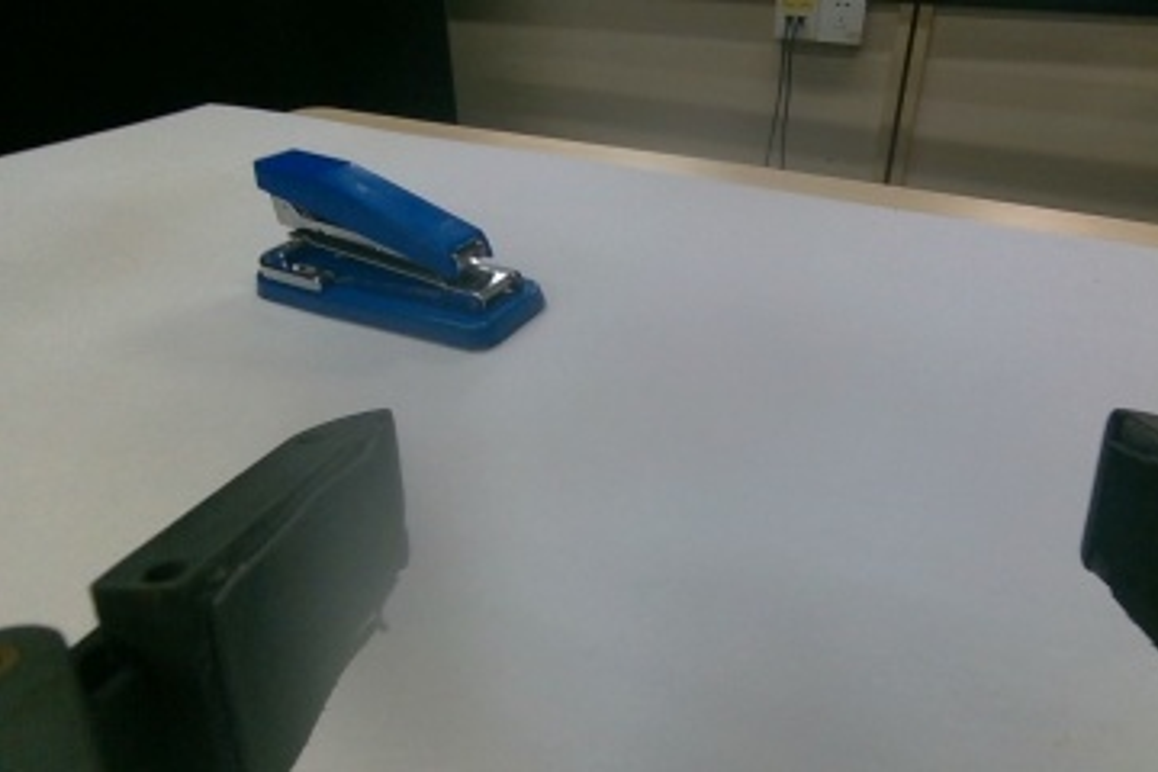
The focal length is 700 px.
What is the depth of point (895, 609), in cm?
18.0
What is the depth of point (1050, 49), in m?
1.271
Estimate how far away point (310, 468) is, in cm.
7.4
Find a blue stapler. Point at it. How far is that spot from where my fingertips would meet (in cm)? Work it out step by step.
Where the fingertips would meet: at (733, 425), depth ≈ 11.2 cm
Blue stapler: at (381, 265), depth ≈ 29.7 cm
Ahead = object depth − fingertip depth = 29.7 − 11.2 = 18.5 cm
Right of the fingertips ≈ -13.5 cm
Down from the fingertips ≈ -5.7 cm
Straight-line distance = √(ahead² + right² + down²) = √(18.5² + (-13.5)² + (-5.7)²) = 23.6 cm
